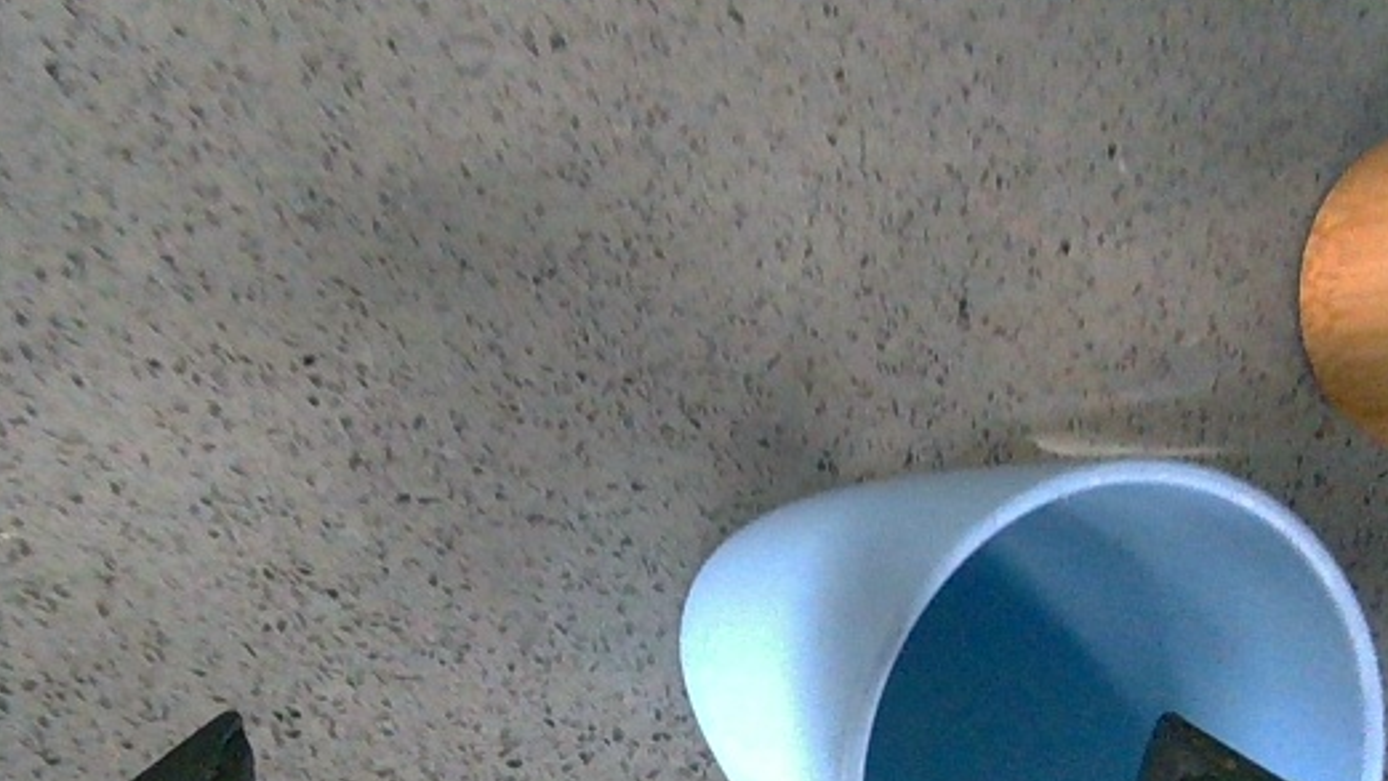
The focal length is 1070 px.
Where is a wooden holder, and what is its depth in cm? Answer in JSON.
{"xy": [1373, 254], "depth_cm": 23.8}
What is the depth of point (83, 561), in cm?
19.9
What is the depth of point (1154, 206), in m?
0.244
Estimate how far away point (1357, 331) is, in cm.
24.3
